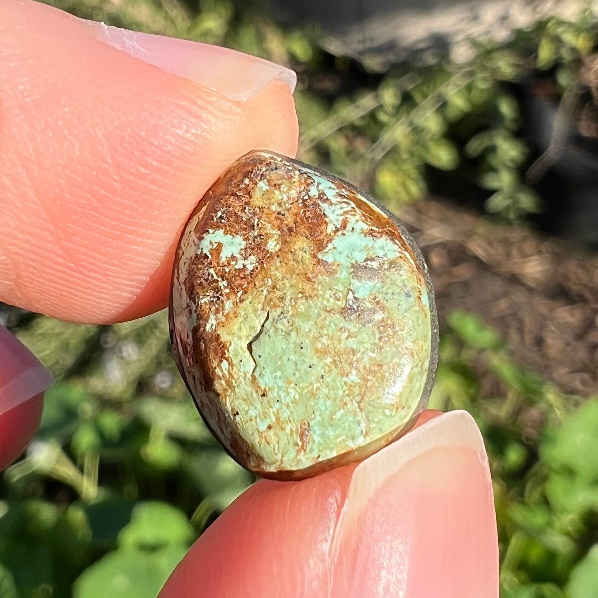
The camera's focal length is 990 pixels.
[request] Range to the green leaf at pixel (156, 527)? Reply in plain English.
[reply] The green leaf at pixel (156, 527) is at a depth of 22.5 centimeters.
